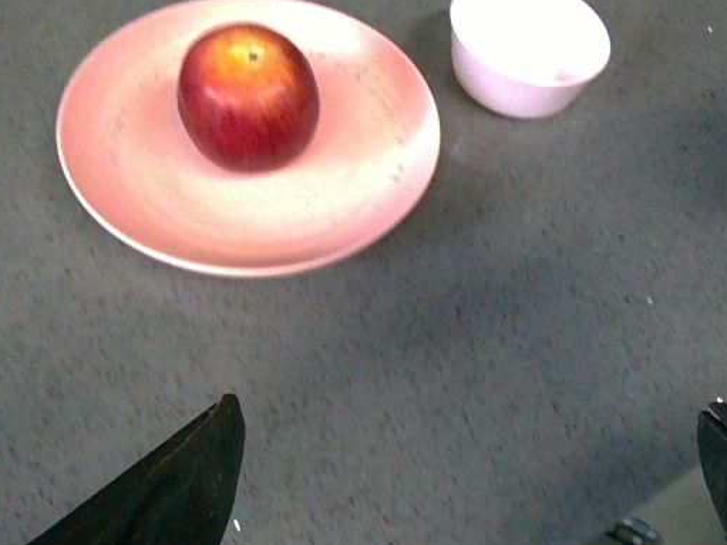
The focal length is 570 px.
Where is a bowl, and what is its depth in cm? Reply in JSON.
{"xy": [528, 41], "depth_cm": 45.6}
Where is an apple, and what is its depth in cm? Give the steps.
Location: (248, 91)
Edges: (248, 23), (248, 170)
Span in pixels = 170 − 23 = 147 px
True span ≈ 7.9 cm
Depth = focal length × true span ÷ span in pixels = 570 × 7.9 ÷ 147 = 30.6 cm
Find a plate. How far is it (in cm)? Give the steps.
Location: (199, 217)
Edges: (57, 136), (440, 136)
Span in pixels = 440 − 57 = 383 px
True span ≈ 22.1 cm
Depth = focal length × true span ÷ span in pixels = 570 × 22.1 ÷ 383 = 32.9 cm
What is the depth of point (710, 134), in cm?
44.0
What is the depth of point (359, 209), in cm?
35.1
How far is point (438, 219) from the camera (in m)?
0.361
